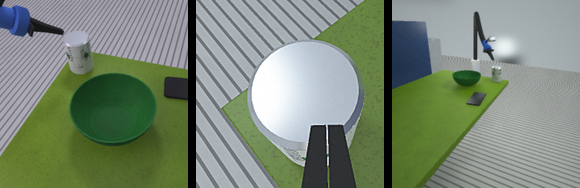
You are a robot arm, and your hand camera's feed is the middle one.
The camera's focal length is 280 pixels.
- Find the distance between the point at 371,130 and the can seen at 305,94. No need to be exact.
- ~123 mm.
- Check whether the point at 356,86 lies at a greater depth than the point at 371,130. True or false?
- False.
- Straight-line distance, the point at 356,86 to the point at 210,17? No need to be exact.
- ~1418 mm.
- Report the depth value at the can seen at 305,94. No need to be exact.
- ~174 mm.
